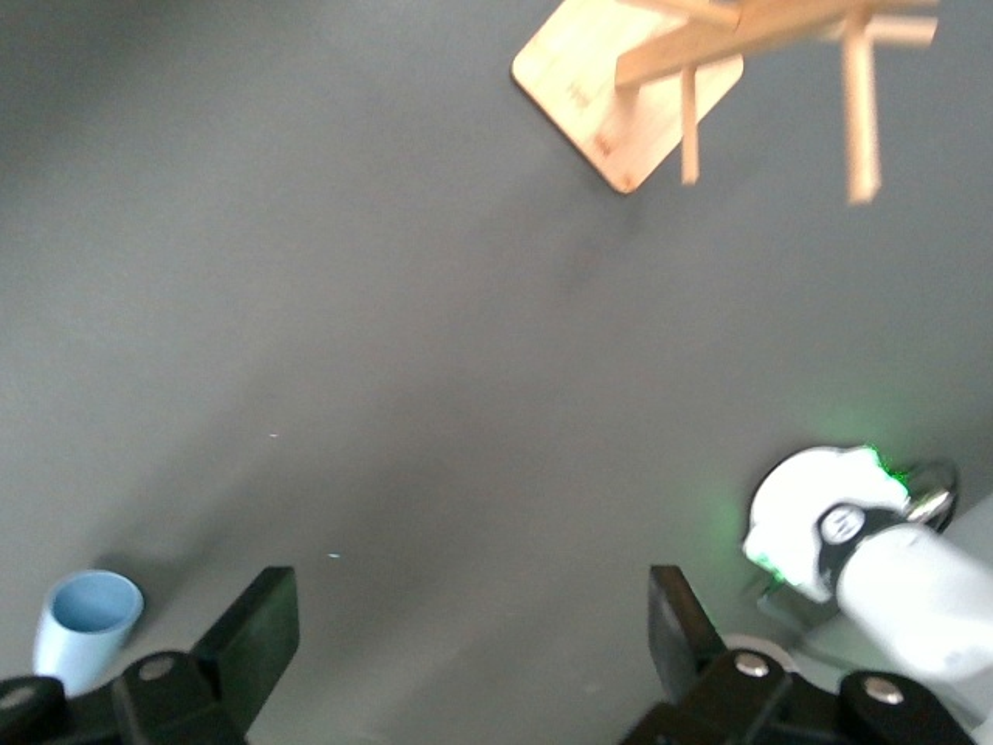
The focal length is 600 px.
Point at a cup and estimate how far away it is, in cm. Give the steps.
Position in the image: (90, 612)
Opposite edges: (45, 604), (118, 650)
Apparent size = √((118 − 45)² + (650 − 604)²) = 86 px
Real size ≈ 8.5 cm
Depth = focal length × real size / apparent size = 600 × 8.5 / 86 = 59.3 cm
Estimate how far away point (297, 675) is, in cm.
70.7
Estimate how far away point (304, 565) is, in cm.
66.0
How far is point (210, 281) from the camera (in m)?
0.55
